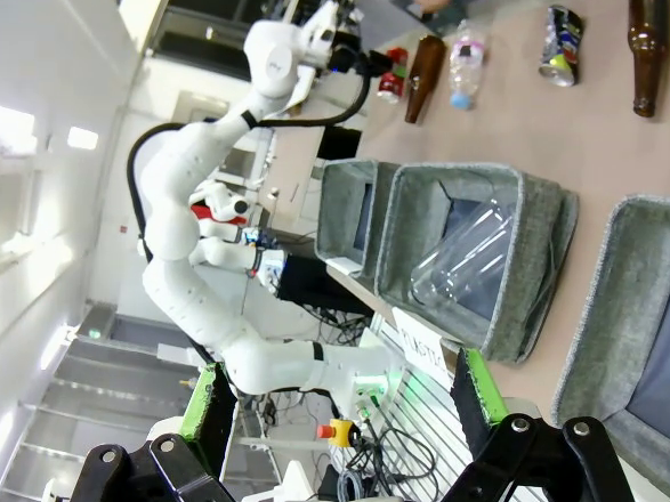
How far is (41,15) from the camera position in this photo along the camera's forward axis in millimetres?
2086

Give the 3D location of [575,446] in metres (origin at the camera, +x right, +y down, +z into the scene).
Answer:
(0.064, 0.051, 0.088)

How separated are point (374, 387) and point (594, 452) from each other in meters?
0.917

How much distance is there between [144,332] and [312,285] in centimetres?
456.1

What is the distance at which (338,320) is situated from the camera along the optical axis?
236.9cm

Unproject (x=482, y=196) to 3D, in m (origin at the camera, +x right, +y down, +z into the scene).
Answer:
(0.218, -0.081, 0.587)

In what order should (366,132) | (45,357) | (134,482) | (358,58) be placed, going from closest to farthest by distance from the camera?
(134,482), (358,58), (366,132), (45,357)

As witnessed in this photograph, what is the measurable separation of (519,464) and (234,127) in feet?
2.763

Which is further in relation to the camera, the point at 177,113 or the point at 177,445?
the point at 177,113

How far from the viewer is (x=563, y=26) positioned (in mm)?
438

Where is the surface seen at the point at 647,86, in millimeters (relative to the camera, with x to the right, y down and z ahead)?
(330, -178, 326)

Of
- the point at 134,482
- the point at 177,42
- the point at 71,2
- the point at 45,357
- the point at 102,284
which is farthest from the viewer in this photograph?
the point at 102,284

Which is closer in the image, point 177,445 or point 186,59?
point 177,445

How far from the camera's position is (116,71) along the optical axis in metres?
4.378

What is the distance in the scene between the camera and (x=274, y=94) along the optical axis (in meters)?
0.832

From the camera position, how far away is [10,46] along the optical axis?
6.057 feet

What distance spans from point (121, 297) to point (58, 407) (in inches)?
101.35

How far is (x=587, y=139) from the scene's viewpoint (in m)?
0.437

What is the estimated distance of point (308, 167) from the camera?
2131 millimetres

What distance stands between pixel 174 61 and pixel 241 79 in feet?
3.272

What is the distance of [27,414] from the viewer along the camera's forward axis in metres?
2.922

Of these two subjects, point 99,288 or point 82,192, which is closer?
point 82,192

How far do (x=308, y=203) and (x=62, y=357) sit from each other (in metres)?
3.883
